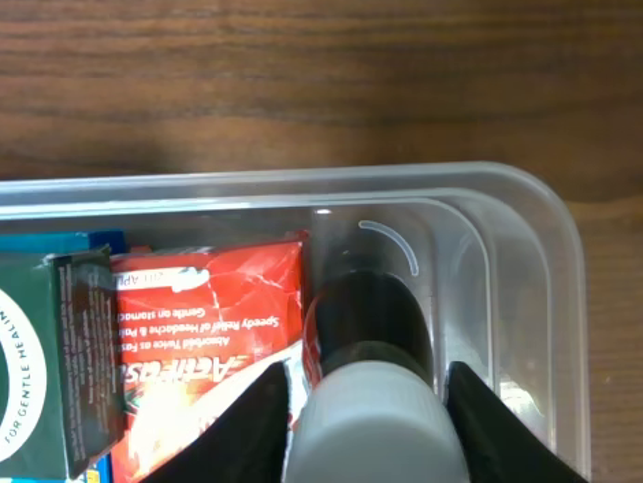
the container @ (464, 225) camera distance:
177 millimetres
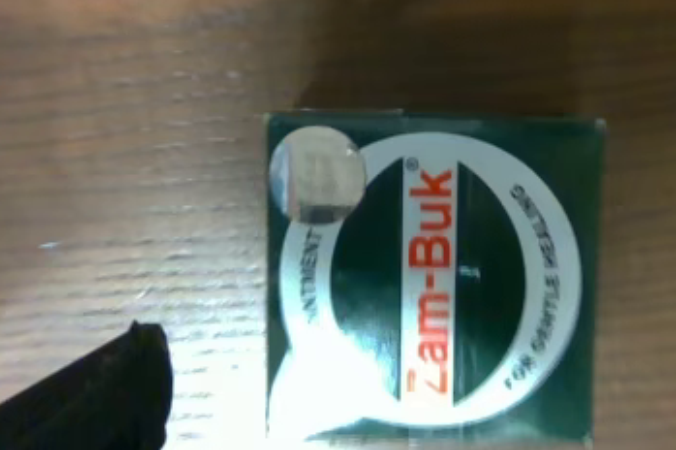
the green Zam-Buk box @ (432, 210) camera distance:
114 millimetres
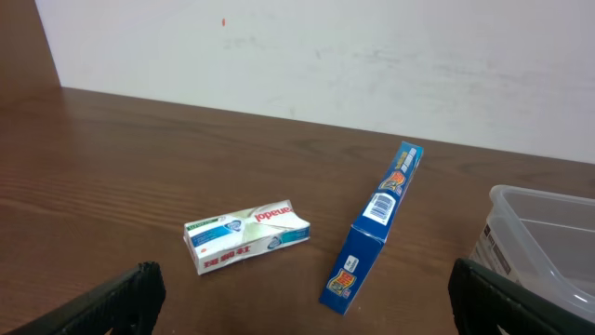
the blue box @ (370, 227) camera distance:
213 millimetres
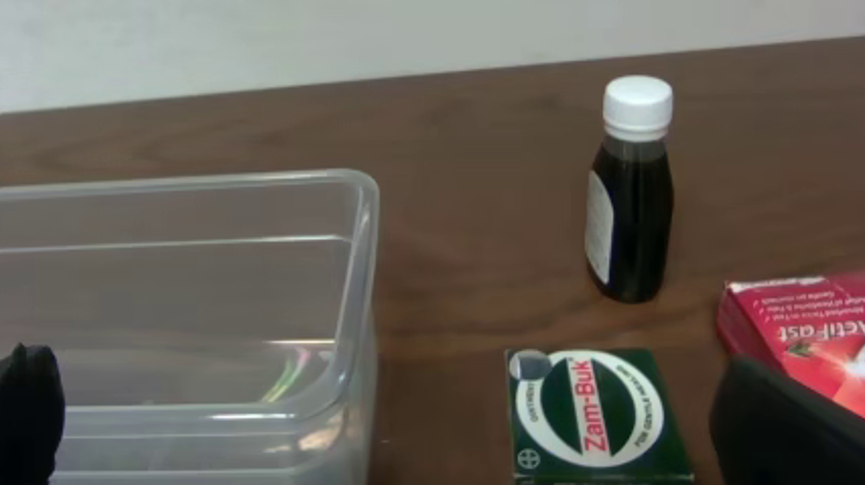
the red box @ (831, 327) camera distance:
267 millimetres
